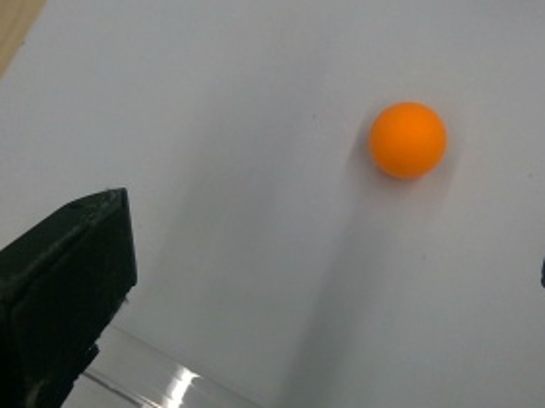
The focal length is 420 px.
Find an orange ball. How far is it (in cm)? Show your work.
Location: (408, 132)
Opposite edges: (370, 141), (445, 141)
Apparent span = 445 − 370 = 75 px
Real span ≈ 3.8 cm
Distance from the camera = focal length × real span ÷ apparent span = 420 × 3.8 ÷ 75 = 21.3 cm
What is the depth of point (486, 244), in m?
0.224
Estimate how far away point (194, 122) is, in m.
0.278
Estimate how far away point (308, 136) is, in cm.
26.0
